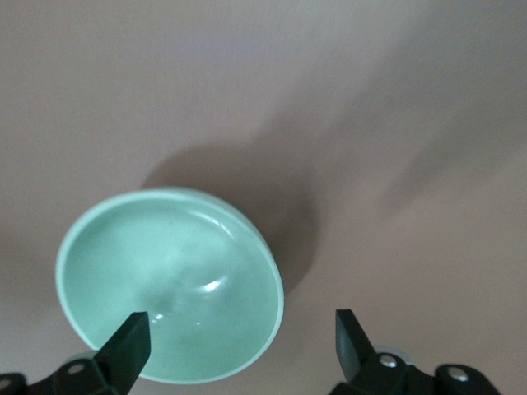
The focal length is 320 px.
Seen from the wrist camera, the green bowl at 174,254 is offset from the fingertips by 0.051 m to the left.
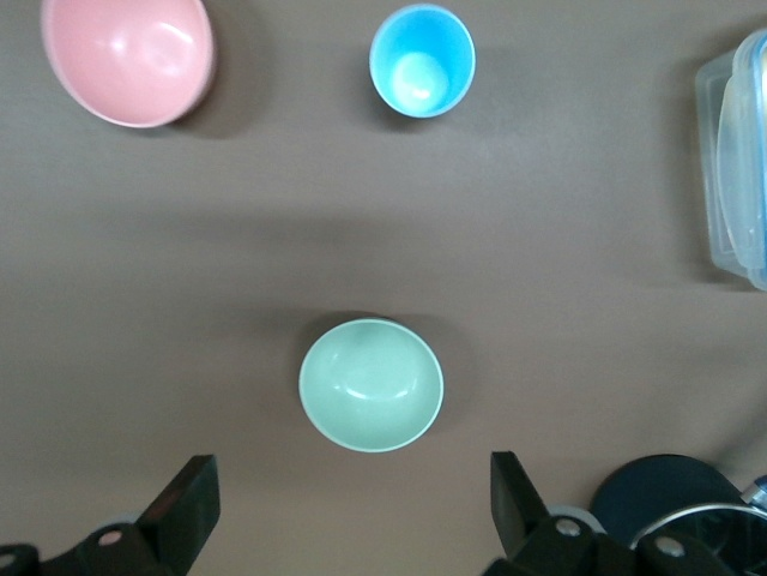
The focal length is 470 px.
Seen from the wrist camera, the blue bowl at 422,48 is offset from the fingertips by 0.044 m to the right.
